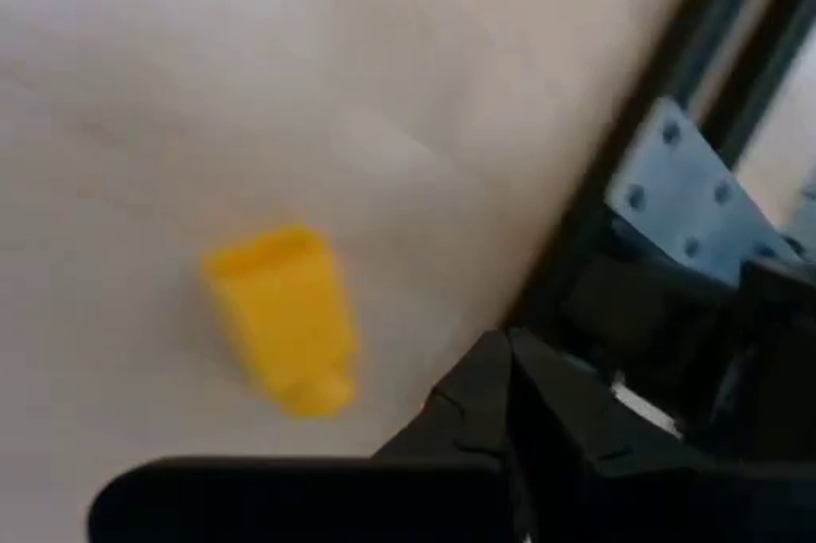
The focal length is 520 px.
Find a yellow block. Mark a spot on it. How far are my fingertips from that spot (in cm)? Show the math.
Where the fingertips would meet: at (511, 348), depth ~ 10.9 cm
Yellow block: at (273, 277), depth ~ 15.7 cm
Forward = object depth - fingertip depth = 15.7 - 10.9 = 4.8 cm
Right of the fingertips ~ -6.8 cm
Down from the fingertips ~ -1.3 cm
Distance = sqrt(forward**2 + right**2 + down**2) = sqrt(4.8**2 + (-6.8)**2 + (-1.3)**2) = 8.4 cm
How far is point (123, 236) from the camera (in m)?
0.144
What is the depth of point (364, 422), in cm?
20.9
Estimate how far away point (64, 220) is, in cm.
13.6
